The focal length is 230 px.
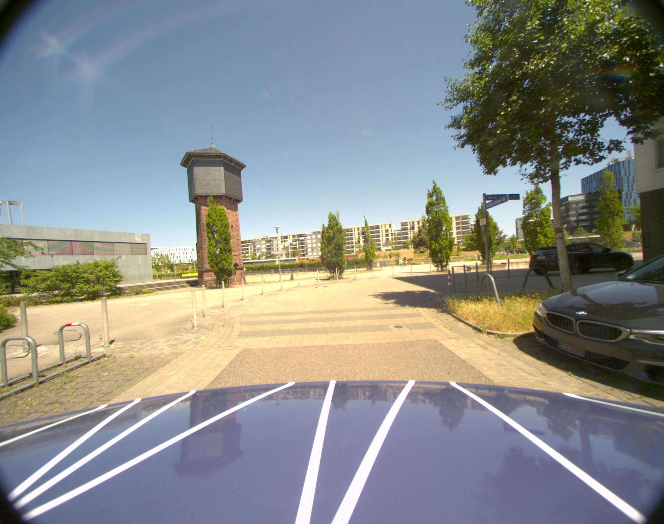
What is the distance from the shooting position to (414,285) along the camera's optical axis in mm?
12774

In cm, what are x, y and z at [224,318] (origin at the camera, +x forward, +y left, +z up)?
(741, 347, -172)

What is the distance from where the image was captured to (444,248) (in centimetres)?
1890

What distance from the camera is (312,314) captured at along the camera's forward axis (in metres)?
7.40

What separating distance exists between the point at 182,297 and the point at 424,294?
43.8ft

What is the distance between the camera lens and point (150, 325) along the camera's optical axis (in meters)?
6.94

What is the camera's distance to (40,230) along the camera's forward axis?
2933 centimetres

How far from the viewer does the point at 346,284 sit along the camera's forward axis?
15.7 m

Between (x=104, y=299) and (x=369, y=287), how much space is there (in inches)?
661

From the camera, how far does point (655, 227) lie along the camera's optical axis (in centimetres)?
752

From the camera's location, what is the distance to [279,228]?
64.6ft

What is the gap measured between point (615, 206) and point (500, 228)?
17.8 m

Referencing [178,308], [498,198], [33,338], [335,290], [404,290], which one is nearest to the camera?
[498,198]

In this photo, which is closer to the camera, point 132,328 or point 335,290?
point 132,328

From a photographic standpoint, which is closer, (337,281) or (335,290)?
(335,290)

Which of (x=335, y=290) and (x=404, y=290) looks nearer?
(x=404, y=290)

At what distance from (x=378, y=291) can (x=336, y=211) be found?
853 centimetres

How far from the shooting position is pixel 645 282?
11.7ft

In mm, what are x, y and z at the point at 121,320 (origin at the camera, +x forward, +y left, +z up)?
(7942, 7225, -1919)

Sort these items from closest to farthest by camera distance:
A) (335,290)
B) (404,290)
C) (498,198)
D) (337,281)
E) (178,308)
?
(498,198), (178,308), (404,290), (335,290), (337,281)

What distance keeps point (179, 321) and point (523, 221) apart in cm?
2677

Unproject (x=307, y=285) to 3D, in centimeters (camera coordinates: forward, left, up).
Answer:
(1642, 182, -144)

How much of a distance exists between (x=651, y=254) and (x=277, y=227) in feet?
63.8
